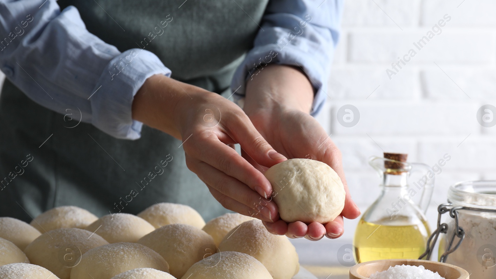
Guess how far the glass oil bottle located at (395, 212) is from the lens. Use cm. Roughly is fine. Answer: 86 cm
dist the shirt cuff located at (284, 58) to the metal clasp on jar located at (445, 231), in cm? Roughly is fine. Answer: 32 cm
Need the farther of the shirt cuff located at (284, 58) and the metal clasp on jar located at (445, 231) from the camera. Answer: the shirt cuff
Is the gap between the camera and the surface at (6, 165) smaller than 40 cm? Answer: no
